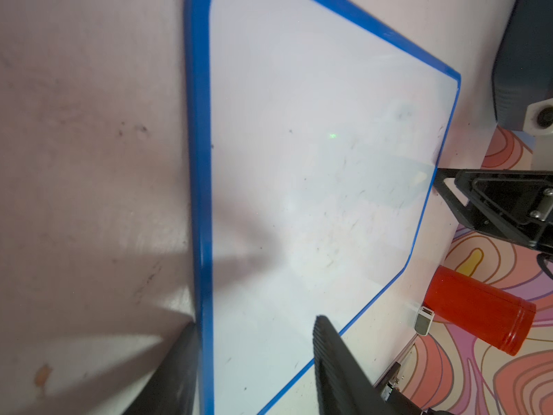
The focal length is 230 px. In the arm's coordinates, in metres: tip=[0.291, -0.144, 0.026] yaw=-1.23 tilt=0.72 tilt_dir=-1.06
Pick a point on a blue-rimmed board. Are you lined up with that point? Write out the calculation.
Blue-rimmed board: pixel (321, 104)
Going straight down, the gripper lands at: (226, 312)
Gap right in the picture ≈ 0.051 m
Gap up in the picture ≈ 0.083 m
Picture right, in the arm's axes = (cos(yaw), sin(yaw)) = (cos(-1.23), sin(-1.23)) = (0.334, -0.942)
Picture up, in the arm's axes = (-sin(yaw), cos(yaw)) = (0.942, 0.334)
Move = gap right · picture right + gap up · picture up = 0.051 · (0.334, -0.942) + 0.083 · (0.942, 0.334) = (0.095, -0.020) m
Goal = tip + move = (0.291, -0.144) + (0.095, -0.020) = (0.386, -0.164) m
Length of the move = √(0.095² + (-0.020)²) = 0.097 m
Lined up (within 0.02 m)? 0.097 ≥ 0.02, so no
